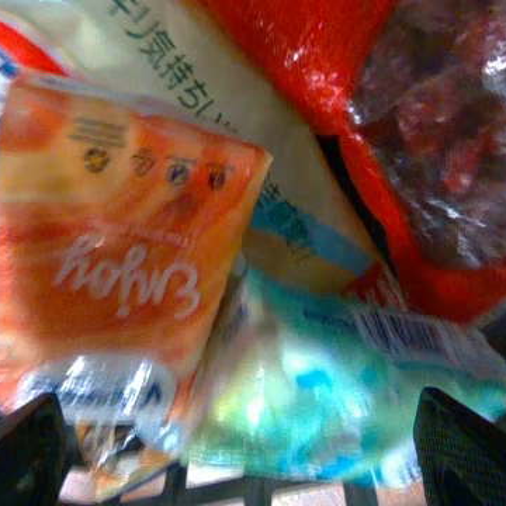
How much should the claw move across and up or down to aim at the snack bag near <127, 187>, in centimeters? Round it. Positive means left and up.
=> [2, 5]
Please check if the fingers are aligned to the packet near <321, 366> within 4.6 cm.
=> Yes.
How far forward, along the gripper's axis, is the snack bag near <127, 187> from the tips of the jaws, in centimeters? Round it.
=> 1
